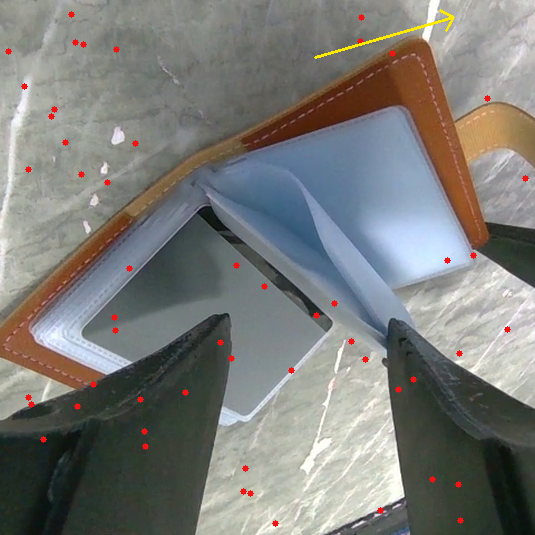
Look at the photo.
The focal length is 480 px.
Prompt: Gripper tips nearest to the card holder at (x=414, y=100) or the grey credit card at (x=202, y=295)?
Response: The grey credit card

